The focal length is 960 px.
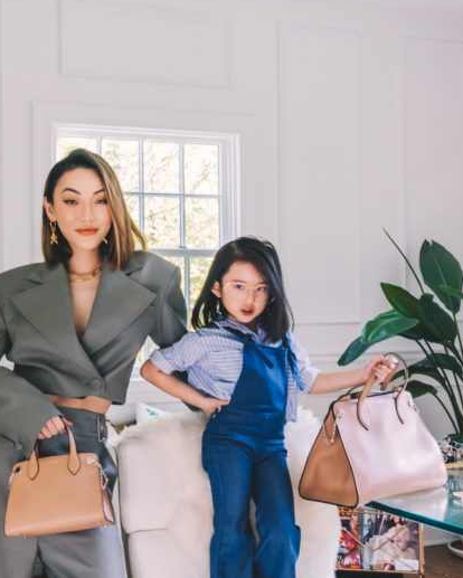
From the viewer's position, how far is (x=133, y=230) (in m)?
2.19

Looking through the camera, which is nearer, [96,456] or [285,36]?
[96,456]

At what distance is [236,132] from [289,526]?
2.97 meters

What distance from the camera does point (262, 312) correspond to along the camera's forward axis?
2305 millimetres

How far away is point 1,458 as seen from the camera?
80.0 inches

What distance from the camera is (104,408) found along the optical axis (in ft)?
6.88

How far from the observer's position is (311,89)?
4987mm

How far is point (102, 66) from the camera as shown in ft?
14.8

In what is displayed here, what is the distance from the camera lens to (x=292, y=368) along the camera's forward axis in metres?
2.35

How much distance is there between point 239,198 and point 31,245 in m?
1.06

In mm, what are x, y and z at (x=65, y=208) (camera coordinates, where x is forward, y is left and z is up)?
(2116, 360, 171)

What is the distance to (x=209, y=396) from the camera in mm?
2271

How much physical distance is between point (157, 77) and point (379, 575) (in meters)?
2.54

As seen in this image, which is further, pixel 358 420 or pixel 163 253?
pixel 163 253

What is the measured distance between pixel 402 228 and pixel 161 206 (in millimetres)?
1293

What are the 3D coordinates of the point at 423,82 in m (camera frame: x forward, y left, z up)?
(5.28, -1.00, 1.07)

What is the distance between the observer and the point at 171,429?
2206 mm

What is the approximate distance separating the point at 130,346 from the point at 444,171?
11.5 feet

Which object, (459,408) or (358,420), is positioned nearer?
(358,420)

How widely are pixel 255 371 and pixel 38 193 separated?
2399 mm

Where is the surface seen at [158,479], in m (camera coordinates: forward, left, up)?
(2.13, 0.16, -0.43)
